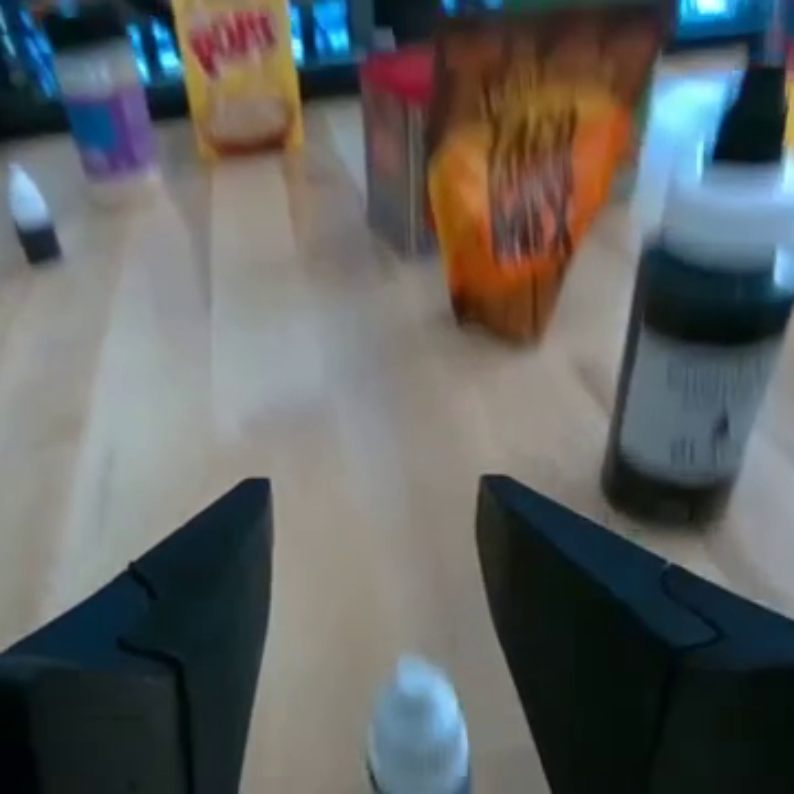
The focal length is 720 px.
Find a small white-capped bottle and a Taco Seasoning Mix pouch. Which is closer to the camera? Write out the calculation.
Small white-capped bottle: at (417, 742), depth ≈ 11.5 cm
Taco Seasoning Mix pouch: at (539, 73), depth ≈ 22.6 cm
Depths: 11.5 < 22.6
Closer: small white-capped bottle
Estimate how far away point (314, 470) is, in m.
0.228
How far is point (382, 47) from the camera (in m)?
0.595
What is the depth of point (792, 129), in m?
0.315
